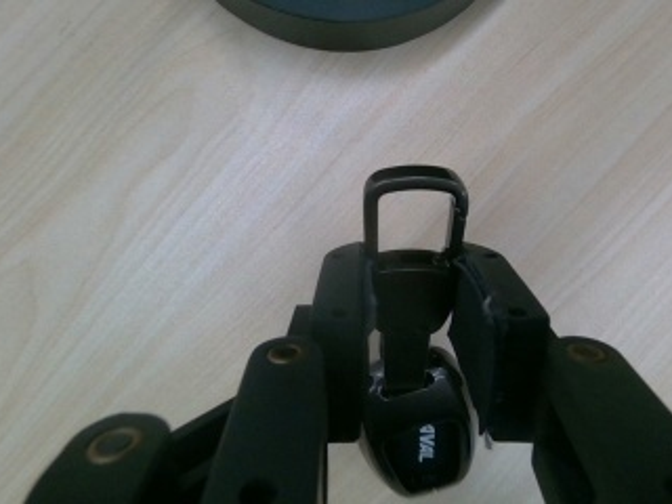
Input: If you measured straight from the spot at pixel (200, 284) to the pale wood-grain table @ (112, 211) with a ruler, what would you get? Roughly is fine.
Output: 45 mm
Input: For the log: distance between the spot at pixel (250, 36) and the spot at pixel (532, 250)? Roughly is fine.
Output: 141 mm
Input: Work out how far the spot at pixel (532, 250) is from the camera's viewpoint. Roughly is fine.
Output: 183 mm
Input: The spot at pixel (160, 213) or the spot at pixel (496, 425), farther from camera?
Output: the spot at pixel (160, 213)
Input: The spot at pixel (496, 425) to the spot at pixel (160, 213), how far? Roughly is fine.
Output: 152 mm
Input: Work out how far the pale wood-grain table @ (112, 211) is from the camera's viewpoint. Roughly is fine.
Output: 186 mm
